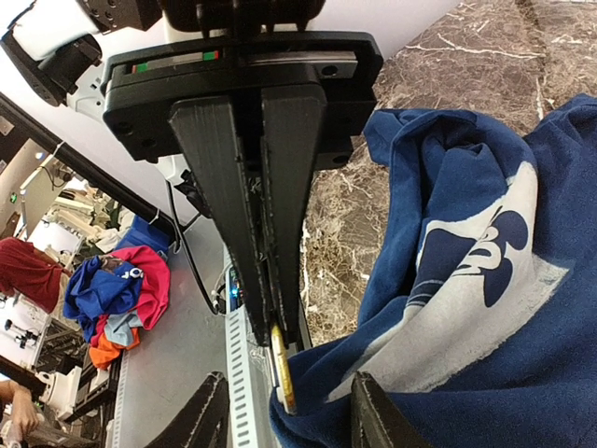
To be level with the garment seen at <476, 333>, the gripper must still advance 1.3 in.
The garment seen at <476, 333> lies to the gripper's right.
